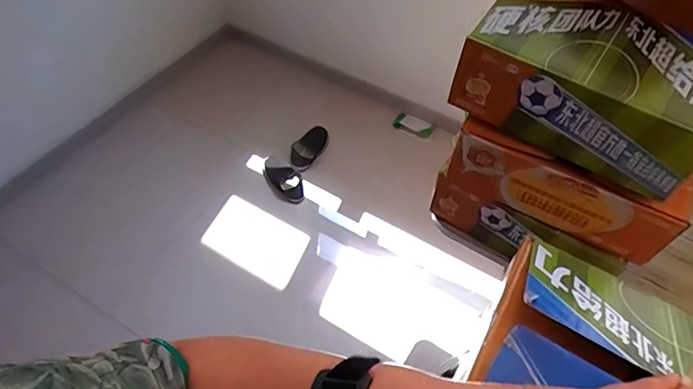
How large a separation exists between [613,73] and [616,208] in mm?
181

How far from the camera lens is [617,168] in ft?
1.913

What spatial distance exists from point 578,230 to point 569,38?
0.278m

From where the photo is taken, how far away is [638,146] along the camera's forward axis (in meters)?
0.551

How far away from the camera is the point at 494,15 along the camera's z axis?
59.4 cm

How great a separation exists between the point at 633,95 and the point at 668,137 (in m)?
0.061

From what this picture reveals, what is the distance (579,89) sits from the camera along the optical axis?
54.9cm

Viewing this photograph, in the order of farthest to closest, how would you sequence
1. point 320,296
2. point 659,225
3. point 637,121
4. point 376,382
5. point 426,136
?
point 426,136 → point 320,296 → point 659,225 → point 637,121 → point 376,382

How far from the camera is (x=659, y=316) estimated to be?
1.580ft

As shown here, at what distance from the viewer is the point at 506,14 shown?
0.595 m

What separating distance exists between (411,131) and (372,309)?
0.798 metres

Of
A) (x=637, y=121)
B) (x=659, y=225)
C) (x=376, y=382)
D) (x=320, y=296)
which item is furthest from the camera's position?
(x=320, y=296)

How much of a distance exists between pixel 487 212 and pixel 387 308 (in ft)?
3.355

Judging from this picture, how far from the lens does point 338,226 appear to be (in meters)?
2.881

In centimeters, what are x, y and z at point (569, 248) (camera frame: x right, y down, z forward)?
(34.2, 8.2, 70.7)

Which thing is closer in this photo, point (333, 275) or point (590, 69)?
point (590, 69)

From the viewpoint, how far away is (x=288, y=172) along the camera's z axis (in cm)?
177.8

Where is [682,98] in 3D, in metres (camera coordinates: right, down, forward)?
(0.379, -0.109, 0.521)

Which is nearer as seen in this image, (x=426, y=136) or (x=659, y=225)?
(x=659, y=225)

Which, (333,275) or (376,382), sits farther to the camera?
(333,275)

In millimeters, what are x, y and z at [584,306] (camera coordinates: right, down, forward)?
(235, 111, 457)

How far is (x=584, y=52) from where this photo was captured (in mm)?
563

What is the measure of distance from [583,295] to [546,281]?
0.039 meters
